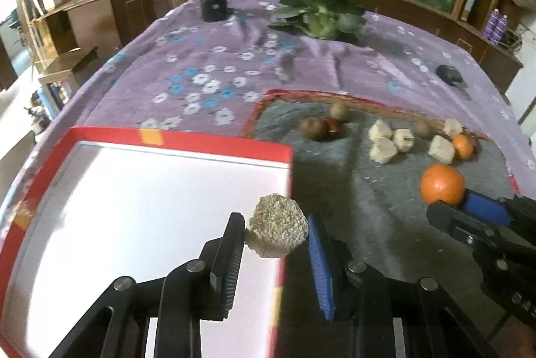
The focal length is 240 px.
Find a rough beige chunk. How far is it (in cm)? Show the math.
Position in the image: (278, 227)
Endpoints: (265, 257), (290, 199)
Apparent size = sqrt((290 - 265)^2 + (257 - 199)^2) = 63 px
Actual size: about 3.1 cm
Distance from the camera = focal length * actual size / apparent size = 240 * 3.1 / 63 = 11.8 cm
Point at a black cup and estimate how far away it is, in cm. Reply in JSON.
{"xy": [214, 10], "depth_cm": 42.6}
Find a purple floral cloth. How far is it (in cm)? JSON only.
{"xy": [190, 74], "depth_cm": 32.0}
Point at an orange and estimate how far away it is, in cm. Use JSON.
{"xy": [441, 182], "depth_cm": 13.2}
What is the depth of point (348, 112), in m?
0.260
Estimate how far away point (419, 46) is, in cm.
47.3
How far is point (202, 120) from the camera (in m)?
0.267
